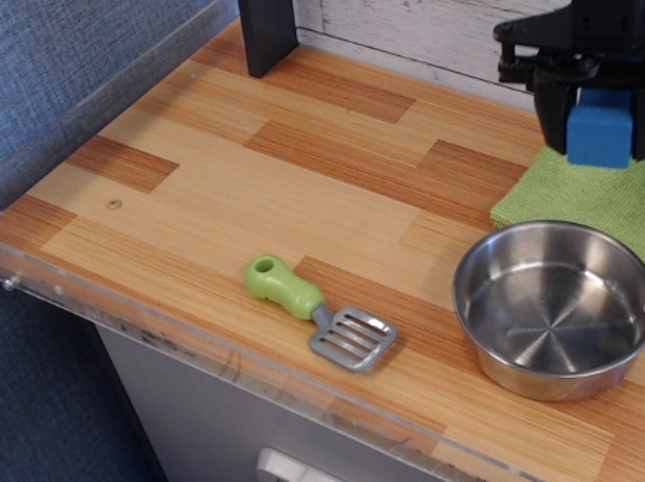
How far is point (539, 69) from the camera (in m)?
0.39
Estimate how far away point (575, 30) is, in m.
0.37
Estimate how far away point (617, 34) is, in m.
0.37
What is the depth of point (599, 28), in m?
0.37
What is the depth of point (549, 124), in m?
0.41
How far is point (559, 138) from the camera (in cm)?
42.0
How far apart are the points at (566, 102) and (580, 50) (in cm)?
3.8
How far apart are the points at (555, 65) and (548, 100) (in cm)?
1.7
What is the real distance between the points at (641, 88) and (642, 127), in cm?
2.1
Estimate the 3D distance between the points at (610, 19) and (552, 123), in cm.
6.6
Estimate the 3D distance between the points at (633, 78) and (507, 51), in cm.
5.9
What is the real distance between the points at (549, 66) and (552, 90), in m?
0.01
